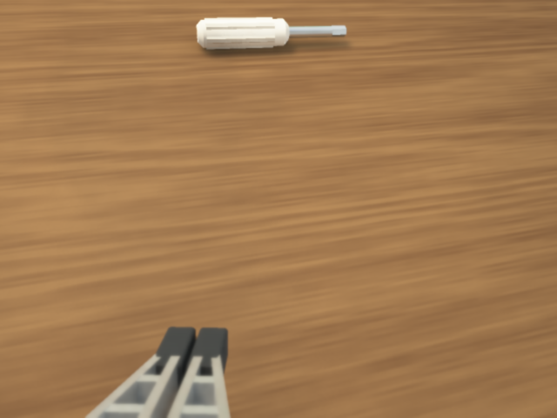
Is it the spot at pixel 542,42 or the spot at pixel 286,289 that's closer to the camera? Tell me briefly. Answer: Looks like the spot at pixel 286,289.
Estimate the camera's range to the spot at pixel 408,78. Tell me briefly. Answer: Approximately 26.5 cm.
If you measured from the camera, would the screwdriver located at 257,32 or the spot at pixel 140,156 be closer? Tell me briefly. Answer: I'd say the spot at pixel 140,156.
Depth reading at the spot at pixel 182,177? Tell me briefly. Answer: That's 20.2 cm.
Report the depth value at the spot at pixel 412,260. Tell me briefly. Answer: 19.2 cm from the camera.
